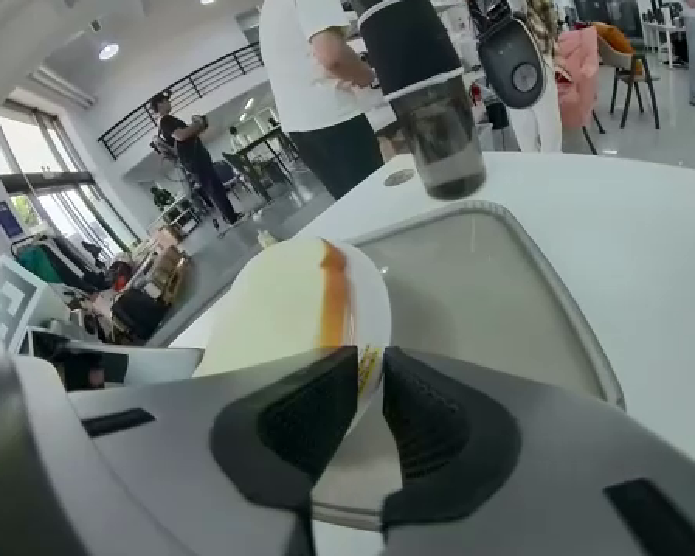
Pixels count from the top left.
1. Find the distance between the surface at (385, 140) and the camera. Use cm.
The camera is 159.4 centimetres from the surface at (385, 140).
2. Can you estimate how far the surface at (261, 370) is from the surface at (349, 264) (cm)?
My estimate is 7.3 centimetres.
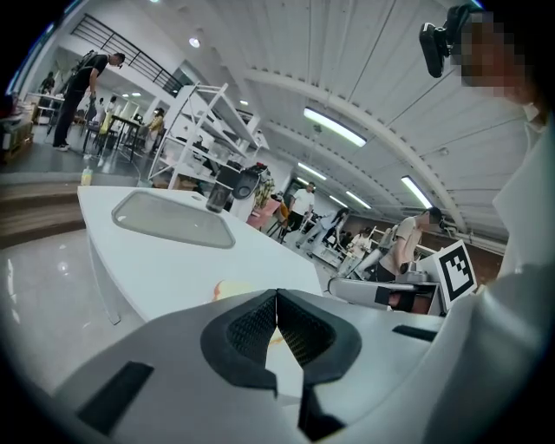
3. Find the distance between the surface at (289, 175) and the camera. Use cm.
The camera is 468.3 centimetres from the surface at (289, 175).
4. Can you estimate how far the bread at (225, 286) is from the surface at (318, 332) (cm)?
My estimate is 20.2 centimetres.
